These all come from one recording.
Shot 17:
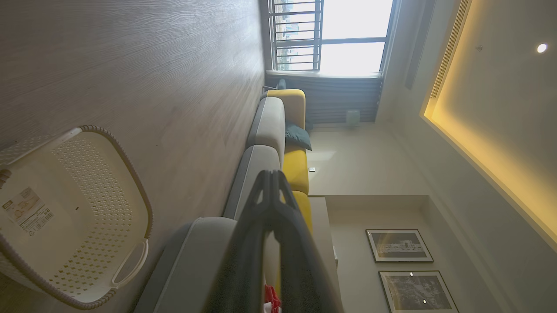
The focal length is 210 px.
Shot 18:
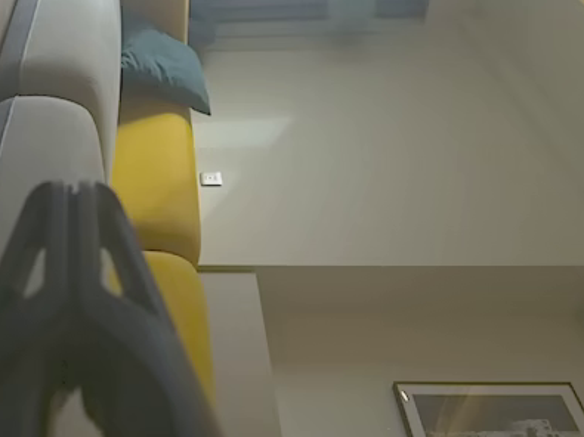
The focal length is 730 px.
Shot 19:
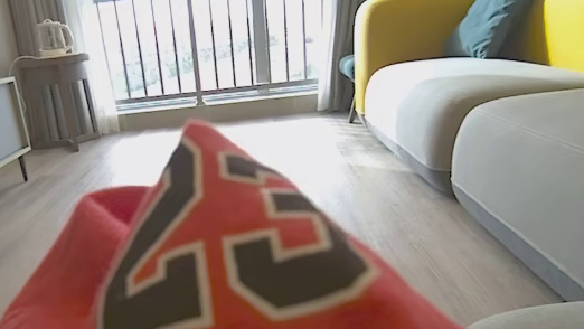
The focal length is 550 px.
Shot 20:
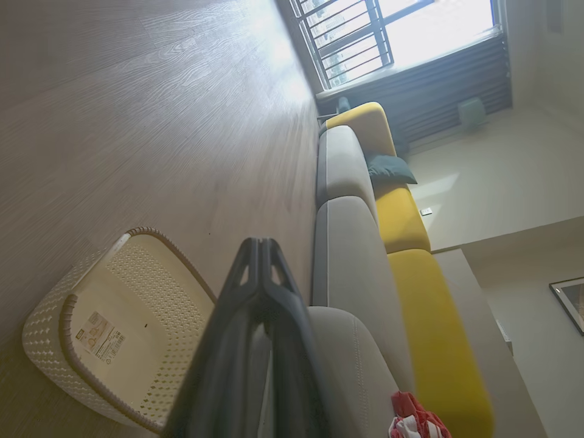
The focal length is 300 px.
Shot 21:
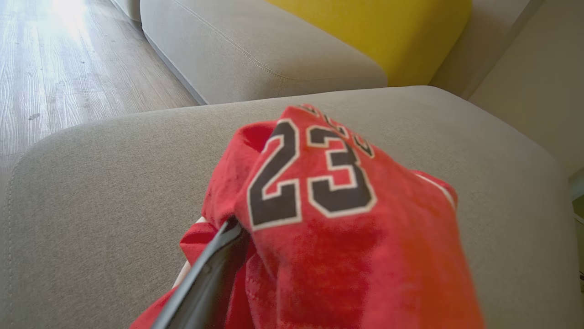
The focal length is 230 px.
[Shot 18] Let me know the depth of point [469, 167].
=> 332 centimetres
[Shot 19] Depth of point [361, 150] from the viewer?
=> 257 centimetres
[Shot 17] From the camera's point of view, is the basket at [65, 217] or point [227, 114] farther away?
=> point [227, 114]
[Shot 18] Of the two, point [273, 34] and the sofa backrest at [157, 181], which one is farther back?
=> point [273, 34]
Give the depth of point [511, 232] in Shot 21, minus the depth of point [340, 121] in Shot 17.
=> -377 centimetres
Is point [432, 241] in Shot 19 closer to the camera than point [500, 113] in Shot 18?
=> yep
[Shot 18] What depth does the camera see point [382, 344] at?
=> 291 centimetres
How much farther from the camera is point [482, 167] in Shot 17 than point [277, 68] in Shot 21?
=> 168 centimetres
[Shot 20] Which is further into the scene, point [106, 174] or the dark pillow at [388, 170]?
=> the dark pillow at [388, 170]
